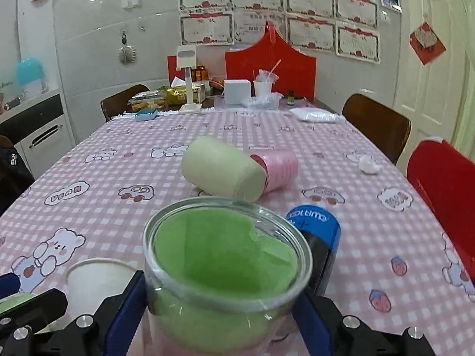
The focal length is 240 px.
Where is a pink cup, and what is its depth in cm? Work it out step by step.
Pixel: (279, 164)
Edge pixels: (270, 149), (285, 186)
Size in pixels = √((285 − 270)² + (186 − 149)²) = 40 px
Actual size ≈ 5.9 cm
Depth = focal length × actual size / size in pixels = 240 × 5.9 / 40 = 35.4 cm
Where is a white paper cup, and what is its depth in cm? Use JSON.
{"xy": [93, 279], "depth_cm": 15.7}
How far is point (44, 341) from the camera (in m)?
0.063
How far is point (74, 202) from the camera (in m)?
0.364
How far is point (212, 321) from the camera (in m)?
0.082
